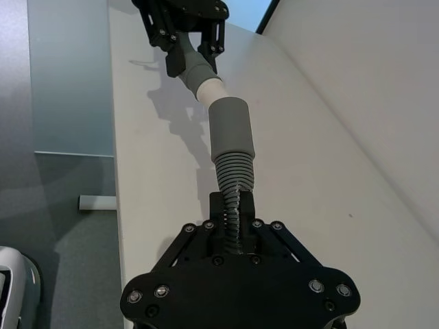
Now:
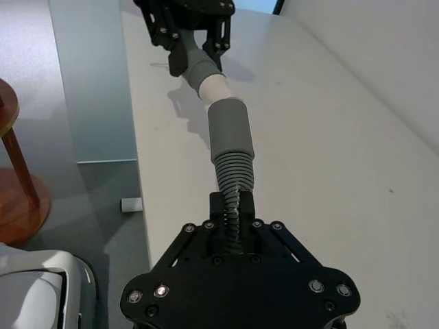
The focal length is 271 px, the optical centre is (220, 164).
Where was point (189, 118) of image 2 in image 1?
[170, 119]
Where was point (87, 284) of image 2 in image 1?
[32, 284]
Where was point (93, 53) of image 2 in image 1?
[69, 40]
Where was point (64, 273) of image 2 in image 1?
[8, 271]
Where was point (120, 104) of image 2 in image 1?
[91, 97]
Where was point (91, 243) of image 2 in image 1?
[41, 240]
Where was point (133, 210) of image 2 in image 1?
[92, 208]
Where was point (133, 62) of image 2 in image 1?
[117, 56]
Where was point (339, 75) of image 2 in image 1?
[314, 99]
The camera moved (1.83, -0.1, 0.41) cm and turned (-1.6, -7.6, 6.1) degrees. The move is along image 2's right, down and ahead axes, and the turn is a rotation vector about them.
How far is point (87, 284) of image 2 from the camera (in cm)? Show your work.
Same point in image 1: (32, 284)
Lens distortion: small
Without the rotation = (32, 284) rotated by (1.6, 7.6, -6.1) degrees = (95, 282)
Disparity in x = 95 - 87 = 8 px, too small to triangulate
Depth by eye: about 78.8 cm
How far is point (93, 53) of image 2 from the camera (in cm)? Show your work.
Same point in image 1: (69, 40)
Lens distortion: small
Without the rotation = (69, 40) rotated by (1.6, 7.6, -6.1) degrees = (100, 53)
Disparity in x = 100 - 93 = 7 px, too small to triangulate
Depth by eye: about 90.6 cm
